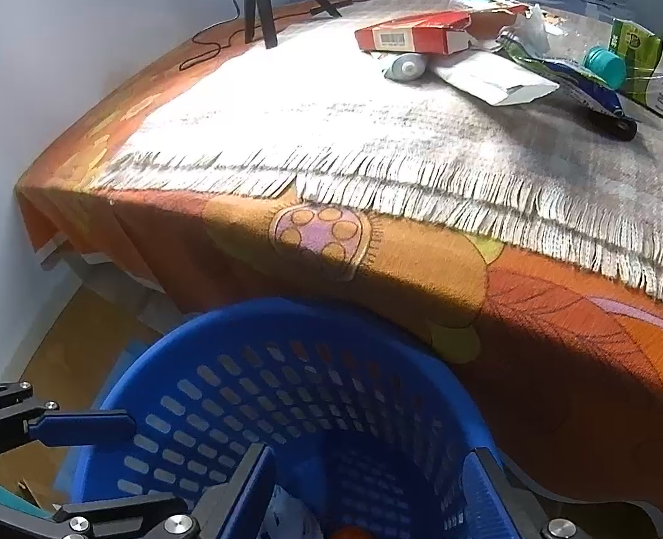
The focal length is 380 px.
**Question:** From this vantage point, how far off is the point at (563, 128) (inches)? Digits only.
**Answer:** 7.6

**Question:** how far away is the point at (558, 345) from the camera in this shot
Measure in inches. Digits only.
**Answer:** 4.9

**Question:** Estimate the distance from the camera to the point at (649, 383). Measure in inches. Digits only.
**Answer:** 4.1

**Question:** Not the pixel distance, the real one: how far is the point at (41, 348) from the point at (649, 383) (inches)? Digits only.
**Answer:** 39.9

**Question:** What's the camera-distance offset of the point at (328, 54) beyond the point at (657, 196) (inches)? Digits only.
**Answer:** 7.8

**Question:** How far from the camera would you say the point at (41, 348) is (inches)? Digits only.
**Answer:** 27.7

